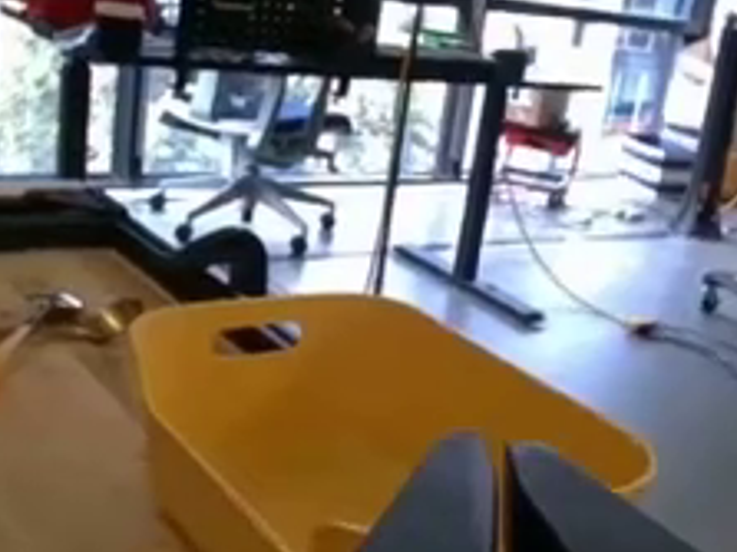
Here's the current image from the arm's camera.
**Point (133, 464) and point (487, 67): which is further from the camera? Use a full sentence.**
Measured from the camera, the farther of point (133, 464) and point (487, 67) is point (487, 67).

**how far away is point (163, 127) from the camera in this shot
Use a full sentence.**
Judging by eye, point (163, 127) is 374 cm from the camera.

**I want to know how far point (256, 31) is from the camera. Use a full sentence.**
Point (256, 31) is at a depth of 253 cm.

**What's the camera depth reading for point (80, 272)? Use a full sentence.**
The estimated depth of point (80, 272) from the camera is 75 cm.

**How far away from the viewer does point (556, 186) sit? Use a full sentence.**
The scene depth at point (556, 186) is 464 cm.

